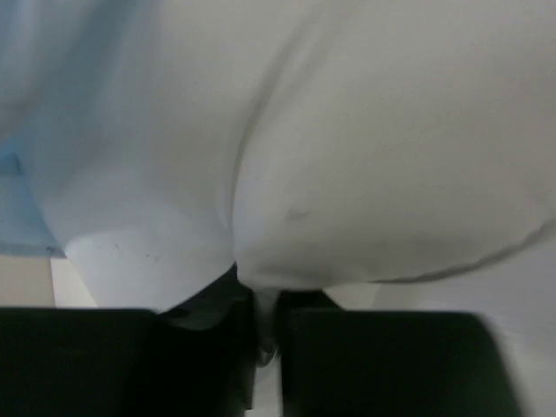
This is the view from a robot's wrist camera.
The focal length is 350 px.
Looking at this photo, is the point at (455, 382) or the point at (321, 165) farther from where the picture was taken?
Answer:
point at (321, 165)
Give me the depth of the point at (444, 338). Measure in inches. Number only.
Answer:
1.3
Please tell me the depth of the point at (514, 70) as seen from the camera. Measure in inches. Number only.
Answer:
5.6
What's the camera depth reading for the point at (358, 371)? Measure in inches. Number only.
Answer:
1.2
